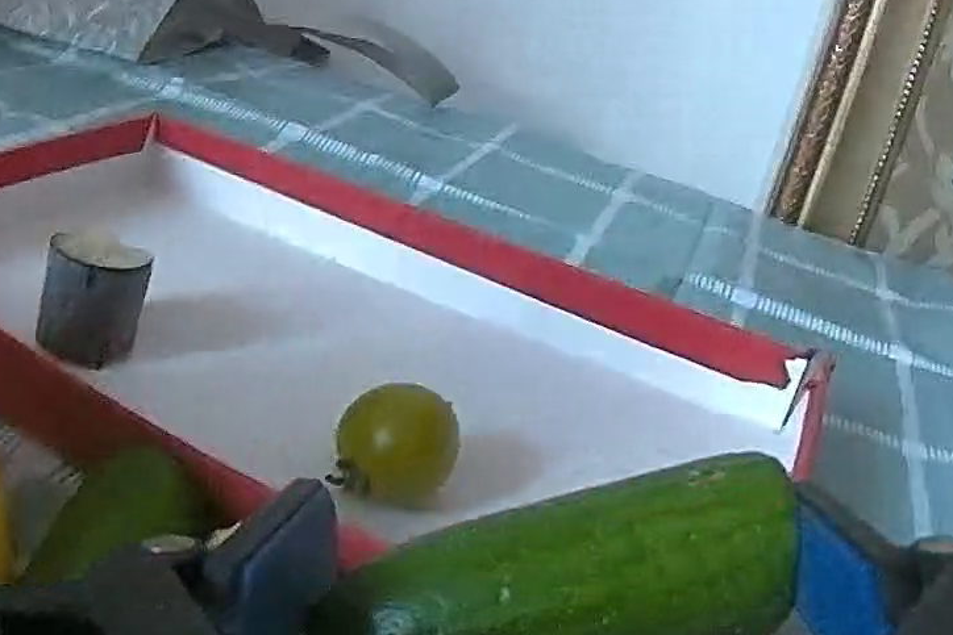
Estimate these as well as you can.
Name the side of the green tomato at (396, 443) where the cucumber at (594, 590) is, right or left. right
For the green tomato at (396, 443) and the cucumber to be equally far from the camera by moving only the green tomato at (396, 443), should the green tomato at (396, 443) go toward the camera or away from the camera? toward the camera
Working leftmost-first in the camera view, which should be grasped before the other, the cucumber or the green tomato at (396, 443)? the green tomato
